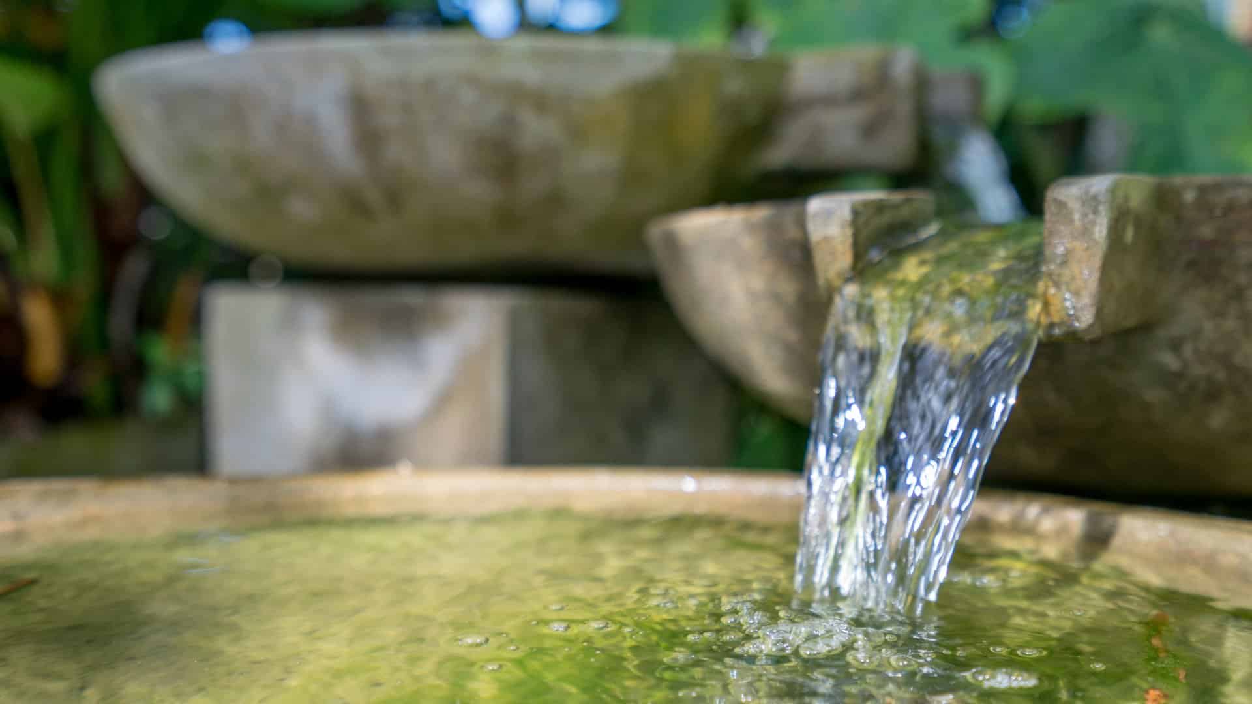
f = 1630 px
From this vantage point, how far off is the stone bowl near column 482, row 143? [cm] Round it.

106 cm

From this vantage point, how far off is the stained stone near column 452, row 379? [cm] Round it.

118 cm

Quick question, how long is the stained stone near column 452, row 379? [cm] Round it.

39 cm

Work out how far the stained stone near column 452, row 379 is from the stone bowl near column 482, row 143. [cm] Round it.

20 cm

